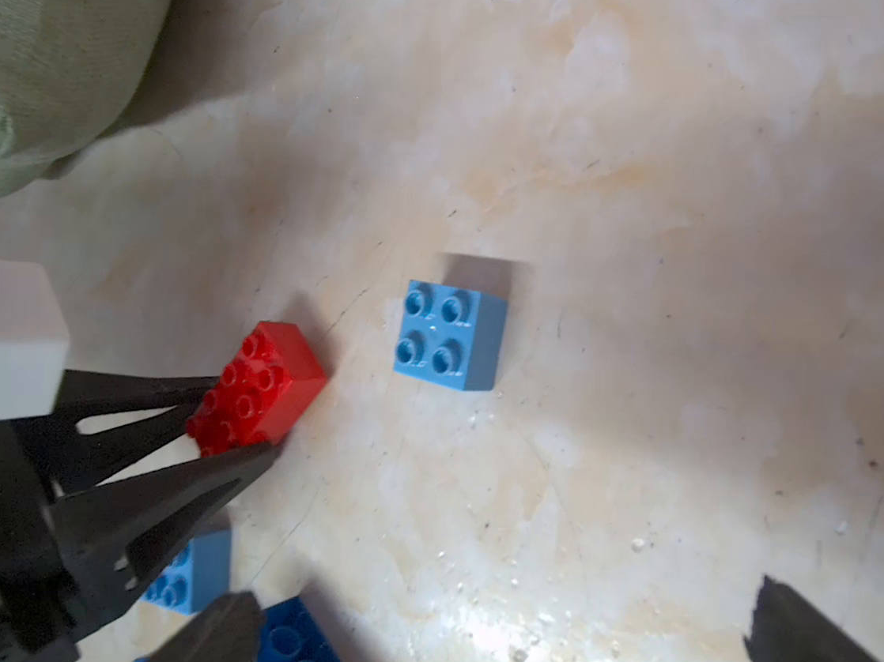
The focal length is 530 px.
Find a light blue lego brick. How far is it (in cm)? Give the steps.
Location: (452, 320)
Edges: (400, 328), (500, 346)
Span in pixels = sqrt((500 - 400)**2 + (346 - 328)**2) = 102 px
Real span ~ 3.7 cm
Depth = focal length * real span / span in pixels = 530 * 3.7 / 102 = 19.2 cm
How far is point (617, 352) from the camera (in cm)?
17.4
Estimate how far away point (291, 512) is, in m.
0.241
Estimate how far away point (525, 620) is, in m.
0.180
